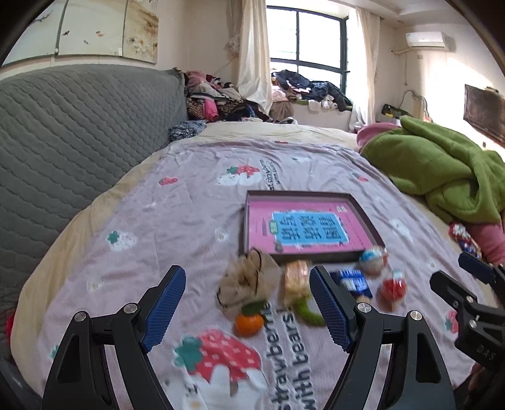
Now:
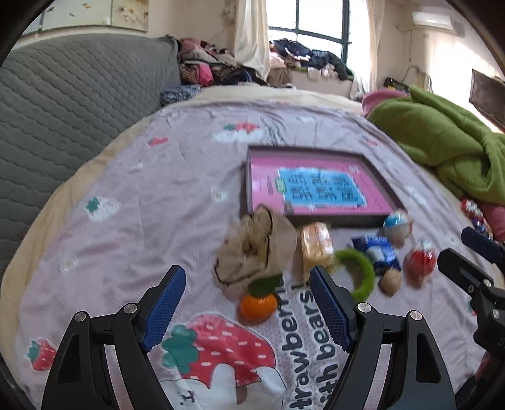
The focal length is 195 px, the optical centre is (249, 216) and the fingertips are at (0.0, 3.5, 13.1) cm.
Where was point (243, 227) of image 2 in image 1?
[239, 264]
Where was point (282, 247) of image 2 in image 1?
[268, 280]
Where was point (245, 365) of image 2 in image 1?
[237, 367]
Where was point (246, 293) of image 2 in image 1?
[240, 314]
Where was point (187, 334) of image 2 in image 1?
[194, 342]
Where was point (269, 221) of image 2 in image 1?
[259, 260]
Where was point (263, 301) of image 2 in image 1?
[253, 320]
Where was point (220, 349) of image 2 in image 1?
[219, 354]
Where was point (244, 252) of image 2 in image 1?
[240, 283]
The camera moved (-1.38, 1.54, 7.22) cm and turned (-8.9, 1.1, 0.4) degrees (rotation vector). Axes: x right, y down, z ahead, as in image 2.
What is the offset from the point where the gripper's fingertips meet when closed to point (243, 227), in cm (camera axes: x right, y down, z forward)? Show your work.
Match in image 1: (239, 264)
Lens distortion: small
Corrected for the turn = (239, 264) rotated by (8.9, -1.1, -0.4) degrees = (236, 233)
Shift in x = 236 - 243 = -7 px, too small to triangulate
Estimated depth ≈ 23.7 cm
Right of the camera = (x - centre x) × depth / focal length = (243 - 249) × 23.7 / 195 = -0.7 cm
Down from the camera = (y - centre y) × depth / focal length = (227 - 216) × 23.7 / 195 = 1.3 cm
Offset = (right, down, depth) - fingertips = (-0.7, 1.3, 23.7) - (0.0, 3.5, 13.1) = (-0.7, -2.2, 10.6) cm
Would closing now pinch that exact spot? no
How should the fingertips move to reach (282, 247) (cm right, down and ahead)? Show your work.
Match in image 1: (268, 280)
Lens distortion: small
Corrected for the turn = (268, 280) rotated by (8.9, -1.1, -0.4) degrees = (264, 248)
Shift in x = 264 - 282 = -18 px
Pixels from centre = 264 - 249 = 15 px
Depth = (focal length × move right - pixels from centre × move ahead) / shift = (195 × (-1.38) - 15 × 7.22) / (-18) = (-269.1 - 108.3) / (-18) = -377.4 / (-18) = 21.0 cm
Right of the camera = (x - centre x) × depth / focal length = (282 - 249) × 21.0 / 195 = 3.6 cm
Down from the camera = (y - centre y) × depth / focal length = (247 - 216) × 21.0 / 195 = 3.3 cm
Offset = (right, down, depth) - fingertips = (3.6, 3.3, 21.0) - (0.0, 3.5, 13.1) = (3.6, -0.2, 7.9) cm
Would closing now pinch that exact spot? no
